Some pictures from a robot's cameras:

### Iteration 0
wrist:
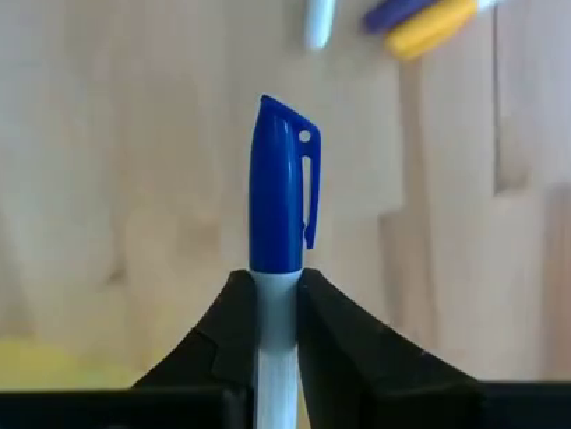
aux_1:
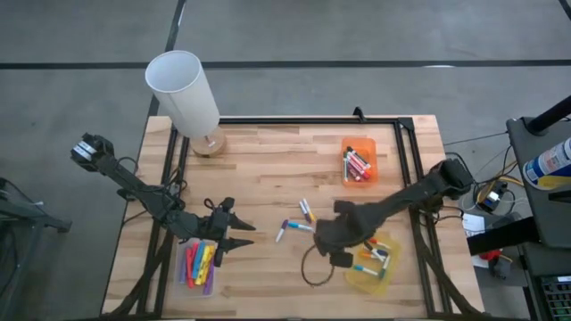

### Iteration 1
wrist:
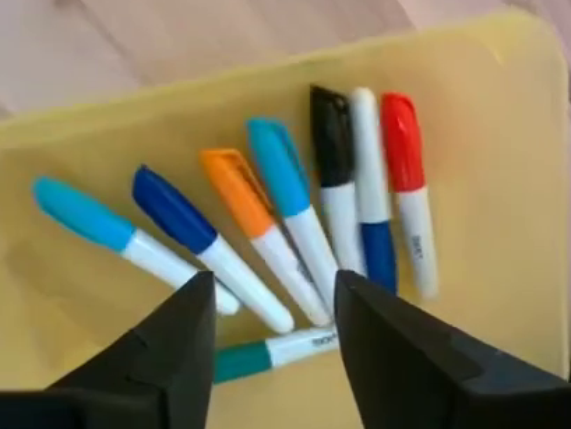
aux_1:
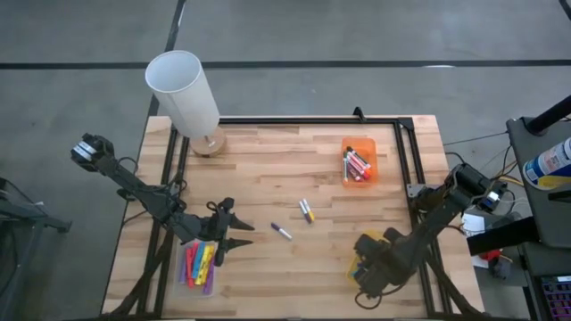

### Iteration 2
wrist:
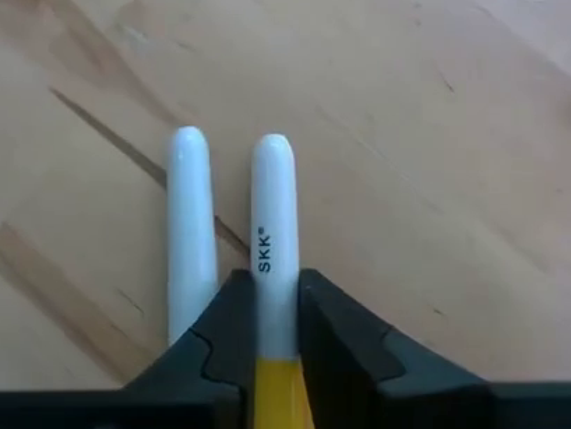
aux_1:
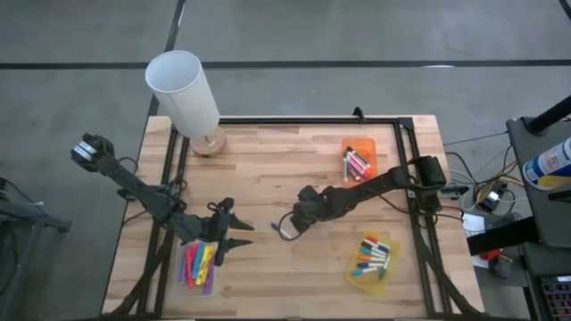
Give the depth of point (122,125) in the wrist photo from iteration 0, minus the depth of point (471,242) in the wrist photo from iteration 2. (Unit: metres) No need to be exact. 0.08
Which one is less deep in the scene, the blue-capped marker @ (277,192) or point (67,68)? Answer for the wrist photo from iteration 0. blue-capped marker @ (277,192)
